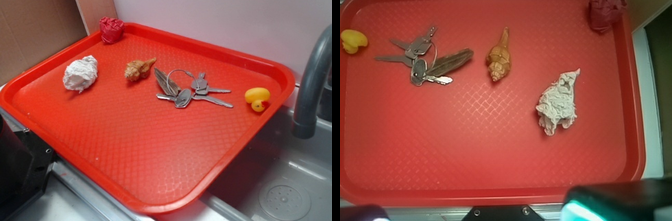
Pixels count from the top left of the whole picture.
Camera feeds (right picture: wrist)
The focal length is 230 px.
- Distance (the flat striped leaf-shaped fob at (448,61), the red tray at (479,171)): 14.9 cm
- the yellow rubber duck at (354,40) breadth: 3.3 cm
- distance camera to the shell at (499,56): 27.6 cm
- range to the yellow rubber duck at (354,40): 28.3 cm
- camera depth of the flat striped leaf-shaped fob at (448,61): 29.6 cm
